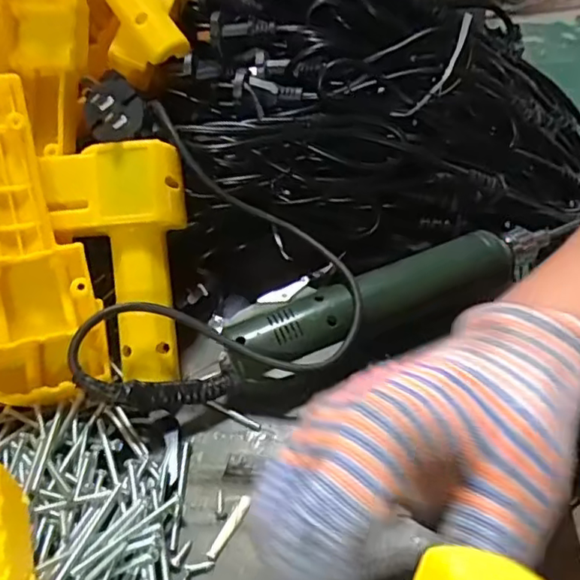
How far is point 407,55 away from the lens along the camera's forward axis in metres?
0.40

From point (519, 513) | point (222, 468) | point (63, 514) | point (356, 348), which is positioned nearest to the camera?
point (519, 513)

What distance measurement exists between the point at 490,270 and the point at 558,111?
0.20m

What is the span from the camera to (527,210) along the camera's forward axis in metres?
0.41

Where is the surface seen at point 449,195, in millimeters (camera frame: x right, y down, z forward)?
(106, -63, 382)

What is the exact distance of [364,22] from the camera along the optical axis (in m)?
0.42

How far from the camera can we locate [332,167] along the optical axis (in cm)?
36.6

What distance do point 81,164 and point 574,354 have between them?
0.27m

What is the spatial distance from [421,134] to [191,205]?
0.16 meters

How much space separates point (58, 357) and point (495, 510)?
0.26m

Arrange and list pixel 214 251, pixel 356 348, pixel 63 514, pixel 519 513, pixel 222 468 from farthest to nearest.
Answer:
pixel 214 251
pixel 356 348
pixel 222 468
pixel 63 514
pixel 519 513

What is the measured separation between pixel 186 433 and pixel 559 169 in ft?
1.08

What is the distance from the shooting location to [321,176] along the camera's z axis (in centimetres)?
36.5

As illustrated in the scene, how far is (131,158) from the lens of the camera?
0.33 metres

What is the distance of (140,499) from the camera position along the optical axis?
28.3 centimetres

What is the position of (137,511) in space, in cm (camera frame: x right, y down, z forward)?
(-7.4, 10.8, 28.0)

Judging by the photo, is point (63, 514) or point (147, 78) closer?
point (63, 514)

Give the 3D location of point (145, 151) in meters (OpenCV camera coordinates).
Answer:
(-0.082, -0.079, 0.328)

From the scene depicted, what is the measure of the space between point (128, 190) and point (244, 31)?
0.545 ft

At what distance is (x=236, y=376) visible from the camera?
323 mm

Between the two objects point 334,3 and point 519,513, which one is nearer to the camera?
point 519,513

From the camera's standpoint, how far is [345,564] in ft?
0.47

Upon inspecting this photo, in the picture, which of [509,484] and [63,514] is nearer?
[509,484]
